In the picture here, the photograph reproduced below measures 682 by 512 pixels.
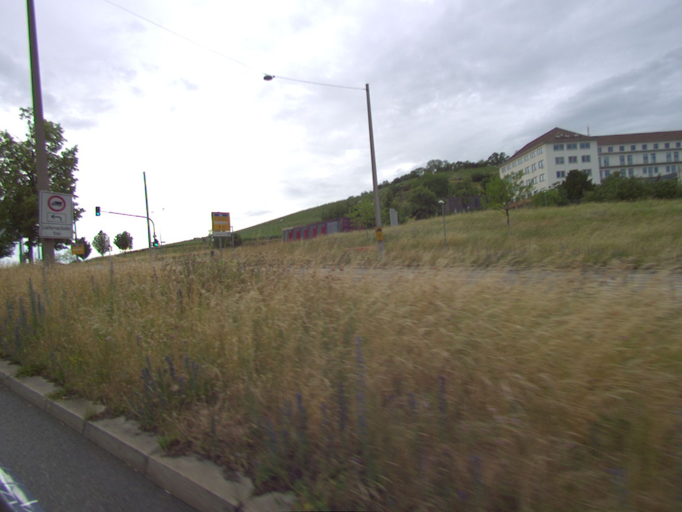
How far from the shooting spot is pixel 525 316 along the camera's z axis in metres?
3.68

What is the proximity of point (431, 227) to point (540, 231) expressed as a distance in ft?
38.5

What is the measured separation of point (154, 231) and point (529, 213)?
139 feet

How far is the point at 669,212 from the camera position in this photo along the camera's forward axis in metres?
34.3

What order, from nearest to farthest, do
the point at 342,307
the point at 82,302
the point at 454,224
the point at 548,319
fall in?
1. the point at 548,319
2. the point at 342,307
3. the point at 82,302
4. the point at 454,224

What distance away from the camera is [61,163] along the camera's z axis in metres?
21.5

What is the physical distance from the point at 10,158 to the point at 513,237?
3136 cm

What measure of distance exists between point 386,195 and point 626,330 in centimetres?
6860

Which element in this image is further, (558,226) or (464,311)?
(558,226)

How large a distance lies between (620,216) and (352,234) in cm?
2686

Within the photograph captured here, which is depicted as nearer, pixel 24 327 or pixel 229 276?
pixel 24 327

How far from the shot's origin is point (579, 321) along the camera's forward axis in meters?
3.38

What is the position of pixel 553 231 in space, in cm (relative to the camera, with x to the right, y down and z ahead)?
(1632, -187, 3310)

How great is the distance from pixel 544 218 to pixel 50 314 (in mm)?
41477

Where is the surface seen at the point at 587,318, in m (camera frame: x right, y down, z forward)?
(1.94, 0.47, 3.40)

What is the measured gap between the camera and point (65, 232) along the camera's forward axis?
14942 mm

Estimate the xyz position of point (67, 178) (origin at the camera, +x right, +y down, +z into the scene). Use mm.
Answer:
(-13882, -3818, 21320)

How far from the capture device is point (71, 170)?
21680 mm

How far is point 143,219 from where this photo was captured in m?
50.5

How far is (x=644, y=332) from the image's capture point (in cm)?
322

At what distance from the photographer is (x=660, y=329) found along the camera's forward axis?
313 centimetres

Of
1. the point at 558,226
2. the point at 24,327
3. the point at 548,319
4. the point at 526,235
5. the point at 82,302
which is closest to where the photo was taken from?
the point at 548,319

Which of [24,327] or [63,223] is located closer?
[24,327]
